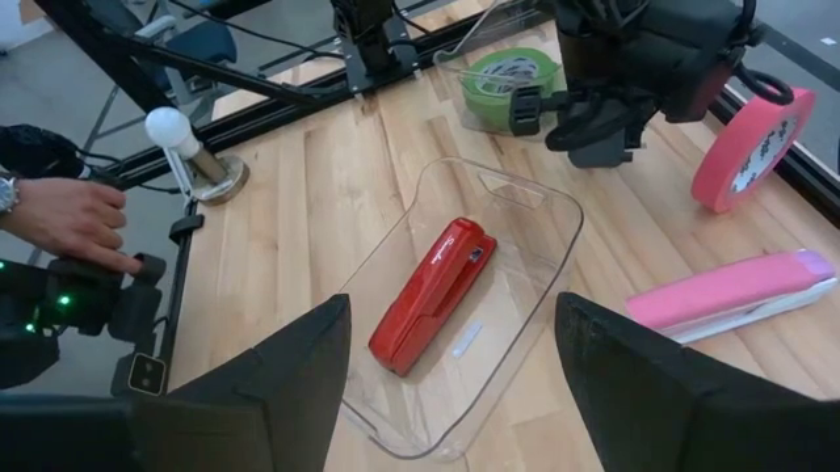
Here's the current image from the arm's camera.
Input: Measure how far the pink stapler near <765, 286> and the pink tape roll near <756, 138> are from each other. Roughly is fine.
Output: 12 centimeters.
